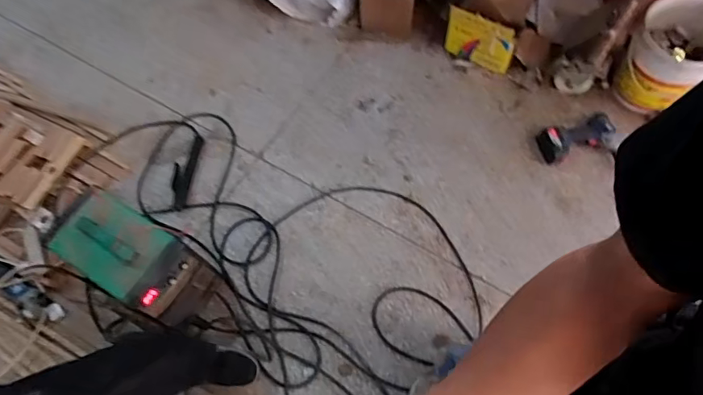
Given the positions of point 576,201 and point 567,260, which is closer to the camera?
point 567,260

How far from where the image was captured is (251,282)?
5.001 feet

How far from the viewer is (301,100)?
1.777 metres

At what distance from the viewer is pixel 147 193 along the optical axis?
5.552 ft

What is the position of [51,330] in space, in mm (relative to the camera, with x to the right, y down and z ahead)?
(-898, 400, 1446)

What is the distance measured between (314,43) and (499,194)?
93.4cm

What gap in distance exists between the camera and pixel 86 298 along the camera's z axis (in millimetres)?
1496

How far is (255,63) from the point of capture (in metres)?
1.809

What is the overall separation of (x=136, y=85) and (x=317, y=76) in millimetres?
754

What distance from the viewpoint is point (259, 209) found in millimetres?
1628

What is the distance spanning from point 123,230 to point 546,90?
1.479m

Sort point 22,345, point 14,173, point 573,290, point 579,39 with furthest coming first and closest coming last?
point 579,39
point 14,173
point 22,345
point 573,290

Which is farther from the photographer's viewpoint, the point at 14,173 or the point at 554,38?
the point at 554,38

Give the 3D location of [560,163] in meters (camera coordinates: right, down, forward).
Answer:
(0.691, -0.113, 1.594)

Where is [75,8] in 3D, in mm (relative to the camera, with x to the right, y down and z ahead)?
(-1177, -806, 2057)

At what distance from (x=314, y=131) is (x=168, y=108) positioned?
0.574 meters

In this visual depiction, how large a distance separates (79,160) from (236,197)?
1.891ft

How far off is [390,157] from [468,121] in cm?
32.4

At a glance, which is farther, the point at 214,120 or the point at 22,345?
the point at 214,120

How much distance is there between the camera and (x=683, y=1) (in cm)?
149.1

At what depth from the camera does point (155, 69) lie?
197.7cm

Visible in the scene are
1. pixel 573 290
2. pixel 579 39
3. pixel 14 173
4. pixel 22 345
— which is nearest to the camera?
pixel 573 290

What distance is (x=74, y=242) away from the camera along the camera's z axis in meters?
1.301
